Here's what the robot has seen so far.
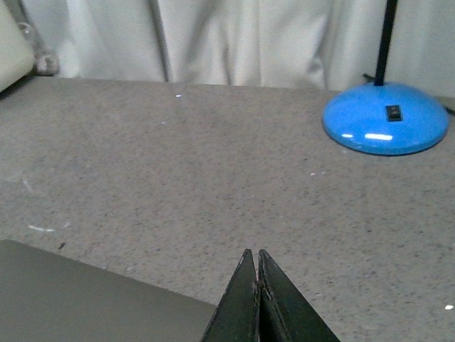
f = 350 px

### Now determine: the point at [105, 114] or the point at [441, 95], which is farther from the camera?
The point at [105, 114] is the farther one.

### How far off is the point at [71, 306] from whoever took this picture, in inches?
I'd say 11.2 inches.

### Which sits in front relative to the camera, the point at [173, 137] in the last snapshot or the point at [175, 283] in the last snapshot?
Should be the point at [175, 283] in the last snapshot.

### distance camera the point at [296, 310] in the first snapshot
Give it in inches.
Roughly 2.9 inches from the viewpoint.

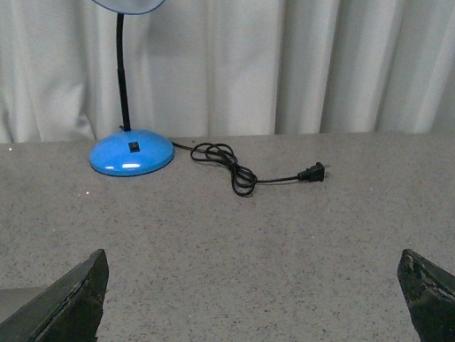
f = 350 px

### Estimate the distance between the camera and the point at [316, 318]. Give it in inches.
Its depth is about 12.6 inches.

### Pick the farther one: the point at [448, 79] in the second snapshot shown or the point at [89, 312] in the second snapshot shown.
It would be the point at [448, 79] in the second snapshot shown.

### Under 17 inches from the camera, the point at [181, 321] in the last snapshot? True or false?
true

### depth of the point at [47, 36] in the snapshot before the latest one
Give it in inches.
It's 28.5 inches away.

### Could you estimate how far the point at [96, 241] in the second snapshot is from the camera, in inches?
Around 16.0 inches.

